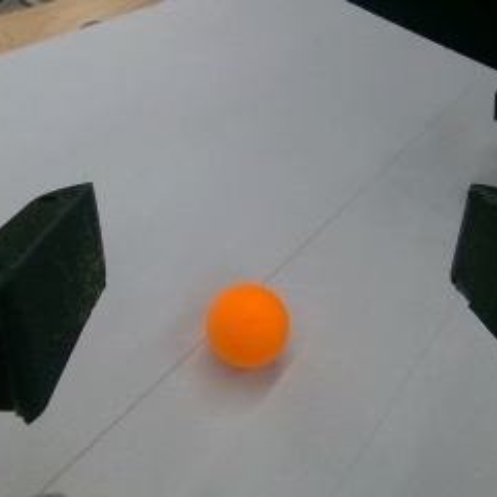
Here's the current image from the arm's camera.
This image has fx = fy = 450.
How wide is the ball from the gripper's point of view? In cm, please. approximately 3.9 centimetres
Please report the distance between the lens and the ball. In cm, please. approximately 20.2 centimetres
